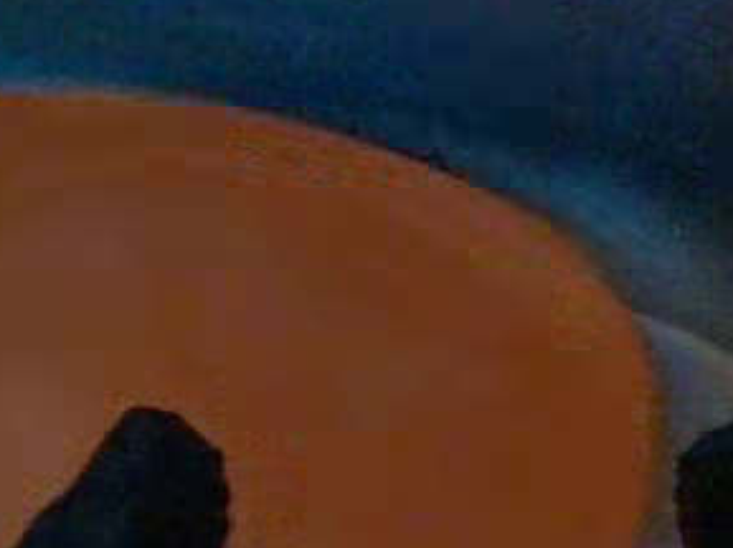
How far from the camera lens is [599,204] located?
0.363 m

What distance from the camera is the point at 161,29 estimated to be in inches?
14.82

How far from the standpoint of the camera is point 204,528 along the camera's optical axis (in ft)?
0.292

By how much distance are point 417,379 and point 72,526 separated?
0.175 meters

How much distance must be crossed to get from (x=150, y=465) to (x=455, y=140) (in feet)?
0.978

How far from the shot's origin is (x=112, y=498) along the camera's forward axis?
0.261 ft

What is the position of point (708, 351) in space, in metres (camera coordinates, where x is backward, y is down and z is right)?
(-0.336, 0.026, 0.114)

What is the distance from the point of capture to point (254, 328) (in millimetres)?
251

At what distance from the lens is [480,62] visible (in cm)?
35.6

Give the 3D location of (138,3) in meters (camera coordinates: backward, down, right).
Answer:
(-0.372, -0.095, -0.081)

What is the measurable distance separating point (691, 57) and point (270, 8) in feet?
0.470

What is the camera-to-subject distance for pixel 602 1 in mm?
329

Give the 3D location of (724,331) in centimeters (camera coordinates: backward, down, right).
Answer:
(-34.3, 2.0, 12.2)

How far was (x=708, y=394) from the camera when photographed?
328mm

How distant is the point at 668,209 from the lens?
0.352 metres
